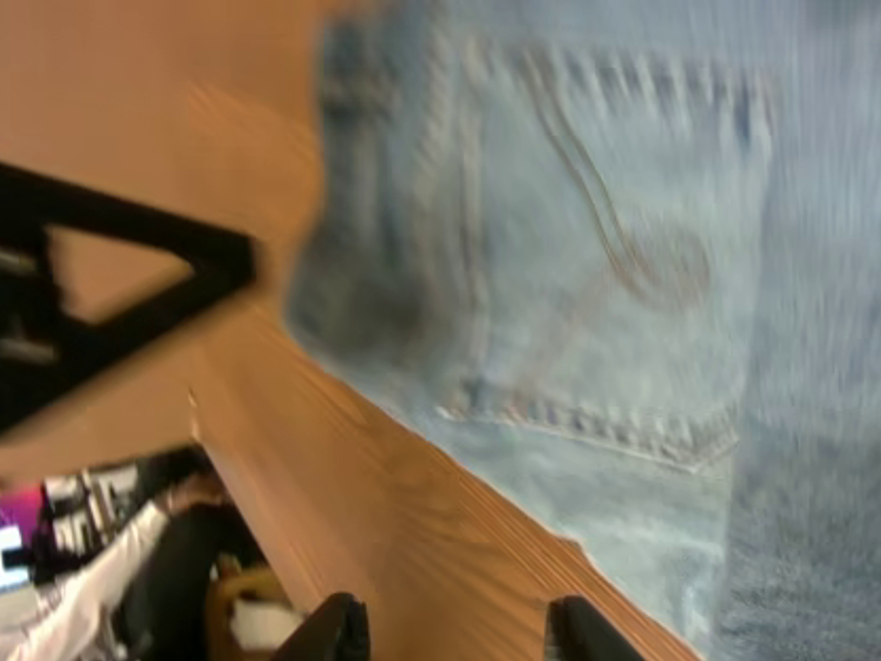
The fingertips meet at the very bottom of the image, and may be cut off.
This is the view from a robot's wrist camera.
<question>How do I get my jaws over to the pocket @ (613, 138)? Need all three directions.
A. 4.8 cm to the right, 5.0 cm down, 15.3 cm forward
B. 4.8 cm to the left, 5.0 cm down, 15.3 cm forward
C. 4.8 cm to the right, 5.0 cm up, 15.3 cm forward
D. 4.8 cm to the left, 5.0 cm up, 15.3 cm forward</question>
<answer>C</answer>
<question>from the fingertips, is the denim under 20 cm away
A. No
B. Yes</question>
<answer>B</answer>
